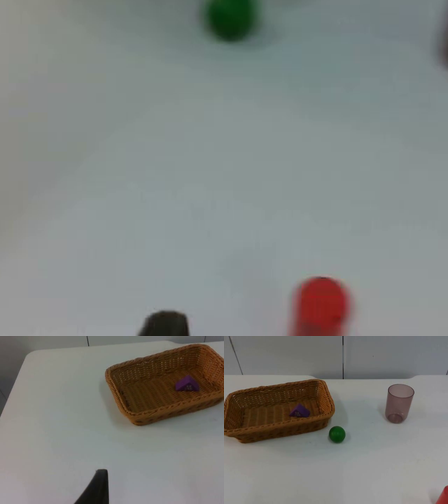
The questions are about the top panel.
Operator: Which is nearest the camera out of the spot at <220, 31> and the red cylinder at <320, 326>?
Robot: red cylinder at <320, 326>
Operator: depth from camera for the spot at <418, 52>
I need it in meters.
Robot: 0.582
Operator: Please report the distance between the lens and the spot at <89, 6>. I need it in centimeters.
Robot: 62.5
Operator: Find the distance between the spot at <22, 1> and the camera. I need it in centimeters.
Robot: 63.2
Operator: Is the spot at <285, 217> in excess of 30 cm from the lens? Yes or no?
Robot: Yes.
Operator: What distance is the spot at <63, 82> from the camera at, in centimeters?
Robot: 56.6
